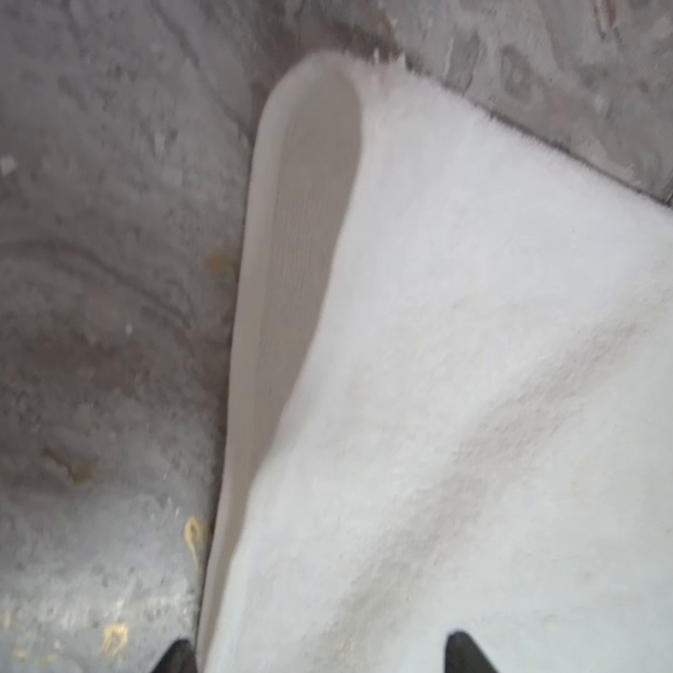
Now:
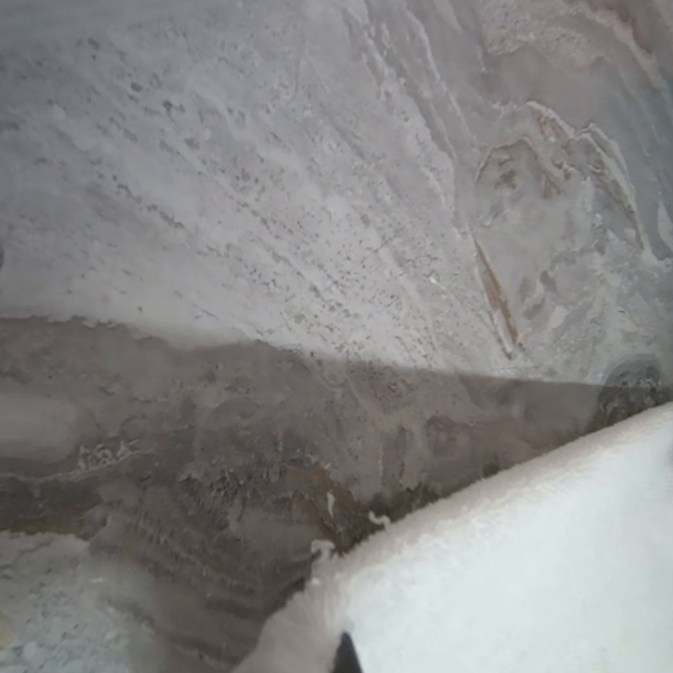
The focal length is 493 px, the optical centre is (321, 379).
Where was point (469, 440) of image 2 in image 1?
[544, 100]
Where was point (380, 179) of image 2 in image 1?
out of view
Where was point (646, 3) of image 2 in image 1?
out of view
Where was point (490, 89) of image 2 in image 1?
out of view
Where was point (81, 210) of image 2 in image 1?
out of view
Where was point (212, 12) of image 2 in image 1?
out of view
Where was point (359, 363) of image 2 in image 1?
out of view
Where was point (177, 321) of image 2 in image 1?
out of view
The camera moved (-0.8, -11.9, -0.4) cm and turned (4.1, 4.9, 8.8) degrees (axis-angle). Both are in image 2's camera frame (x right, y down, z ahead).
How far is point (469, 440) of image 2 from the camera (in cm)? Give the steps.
Same point in image 1: (544, 100)
Lens distortion: small, but non-square pixels can throw off triangulation
Estimated depth ~ 20.2 cm
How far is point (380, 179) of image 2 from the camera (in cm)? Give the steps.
Same point in image 1: out of view, so can't triangulate
Estimated depth ~ 17.4 cm
